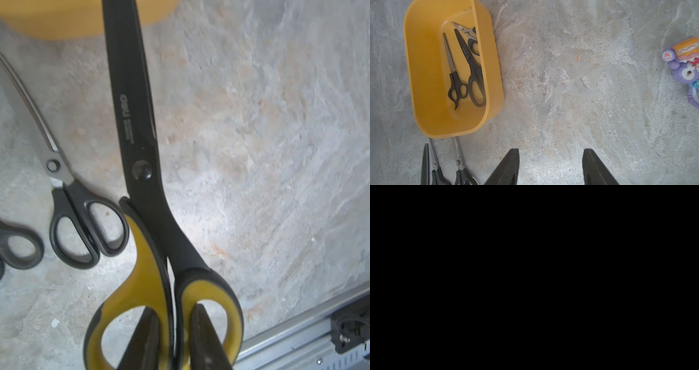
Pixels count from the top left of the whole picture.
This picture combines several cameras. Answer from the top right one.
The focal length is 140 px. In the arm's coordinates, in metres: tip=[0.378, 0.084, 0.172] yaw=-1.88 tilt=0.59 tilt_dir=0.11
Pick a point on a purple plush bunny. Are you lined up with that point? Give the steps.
Purple plush bunny: at (691, 71)
Where the gripper would land: (574, 112)
Offset right in the picture ≈ 0.158 m
Offset up in the picture ≈ 0.064 m
Picture right, in the arm's axes = (cos(yaw), sin(yaw)) = (cos(-1.88), sin(-1.88)) = (-0.304, -0.953)
Picture up, in the arm's axes = (-sin(yaw), cos(yaw)) = (0.953, -0.304)
Move = offset right × picture right + offset up × picture up = 0.158 × (-0.304, -0.953) + 0.064 × (0.953, -0.304) = (0.013, -0.170) m
Target = tip + move = (0.378, 0.084) + (0.013, -0.170) = (0.391, -0.086) m
Distance to move = √(0.013² + (-0.170)²) = 0.170 m
Lined up (within 0.02 m)? 0.170 ≥ 0.02, so no
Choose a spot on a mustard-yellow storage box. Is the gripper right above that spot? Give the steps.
Mustard-yellow storage box: at (423, 53)
Where the gripper would land: (574, 112)
Offset right in the picture ≈ -0.308 m
Offset up in the picture ≈ 0.107 m
Picture right, in the arm's axes = (cos(yaw), sin(yaw)) = (cos(-1.88), sin(-1.88)) = (-0.304, -0.953)
Picture up, in the arm's axes = (-sin(yaw), cos(yaw)) = (0.953, -0.304)
Move = offset right × picture right + offset up × picture up = -0.308 × (-0.304, -0.953) + 0.107 × (0.953, -0.304) = (0.196, 0.261) m
Target = tip + move = (0.378, 0.084) + (0.196, 0.261) = (0.574, 0.345) m
Distance to move = √(0.196² + 0.261²) = 0.326 m
Lined up (within 0.02 m)? 0.326 ≥ 0.02, so no
